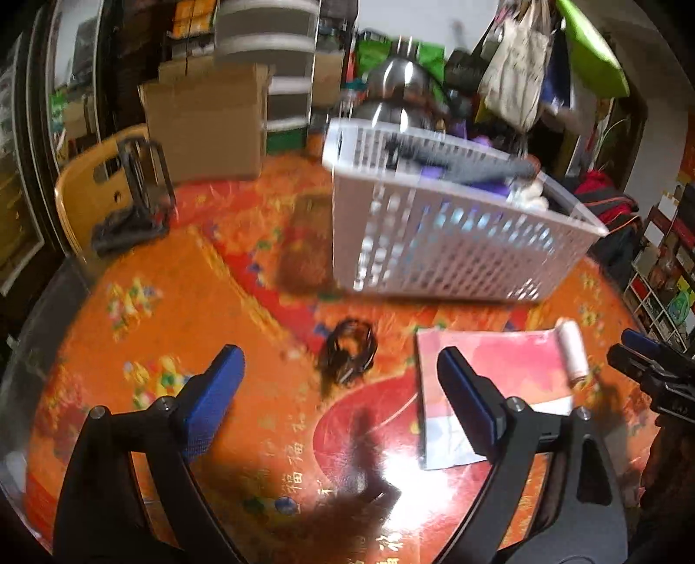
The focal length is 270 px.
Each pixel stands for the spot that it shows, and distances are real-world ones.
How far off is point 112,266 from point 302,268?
0.793ft

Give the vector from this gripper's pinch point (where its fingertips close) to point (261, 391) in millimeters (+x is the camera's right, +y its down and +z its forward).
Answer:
(-56, 48, 40)

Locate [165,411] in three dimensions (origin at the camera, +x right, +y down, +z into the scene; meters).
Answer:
(-0.055, 0.043, 0.062)

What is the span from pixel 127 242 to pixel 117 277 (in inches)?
2.03

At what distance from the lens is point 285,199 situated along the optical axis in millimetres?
379

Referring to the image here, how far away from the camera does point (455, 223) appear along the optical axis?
0.572 ft

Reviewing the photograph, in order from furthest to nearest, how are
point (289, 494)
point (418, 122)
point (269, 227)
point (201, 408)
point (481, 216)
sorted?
point (418, 122) → point (269, 227) → point (481, 216) → point (289, 494) → point (201, 408)

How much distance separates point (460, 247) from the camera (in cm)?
19.1

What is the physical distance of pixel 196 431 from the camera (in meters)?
0.064

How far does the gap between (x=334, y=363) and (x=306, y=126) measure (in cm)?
55.4

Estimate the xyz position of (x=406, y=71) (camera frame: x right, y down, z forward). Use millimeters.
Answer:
(113, -347, 350)

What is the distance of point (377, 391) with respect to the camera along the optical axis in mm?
179

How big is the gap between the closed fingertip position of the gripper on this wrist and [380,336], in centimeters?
9.5

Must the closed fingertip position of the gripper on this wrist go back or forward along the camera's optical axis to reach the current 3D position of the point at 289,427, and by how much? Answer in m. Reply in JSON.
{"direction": "forward", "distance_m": 0.023}

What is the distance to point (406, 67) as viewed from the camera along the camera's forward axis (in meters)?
0.348

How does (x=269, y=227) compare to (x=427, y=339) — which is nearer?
(x=427, y=339)

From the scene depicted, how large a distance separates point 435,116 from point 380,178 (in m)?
0.348

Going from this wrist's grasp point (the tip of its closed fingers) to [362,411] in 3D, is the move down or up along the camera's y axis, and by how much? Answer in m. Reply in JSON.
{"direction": "down", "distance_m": 0.061}

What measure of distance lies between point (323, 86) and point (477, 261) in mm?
904

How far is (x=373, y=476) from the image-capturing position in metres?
0.132

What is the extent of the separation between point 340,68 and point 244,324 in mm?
965

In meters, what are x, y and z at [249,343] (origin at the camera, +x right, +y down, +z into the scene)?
(-0.072, 0.055, 0.198)

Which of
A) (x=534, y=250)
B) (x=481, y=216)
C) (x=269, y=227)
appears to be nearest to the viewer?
(x=481, y=216)

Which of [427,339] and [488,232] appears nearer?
[488,232]

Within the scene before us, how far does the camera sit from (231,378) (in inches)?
3.88

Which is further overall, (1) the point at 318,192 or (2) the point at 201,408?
(1) the point at 318,192

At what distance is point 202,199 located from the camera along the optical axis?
36.4 centimetres
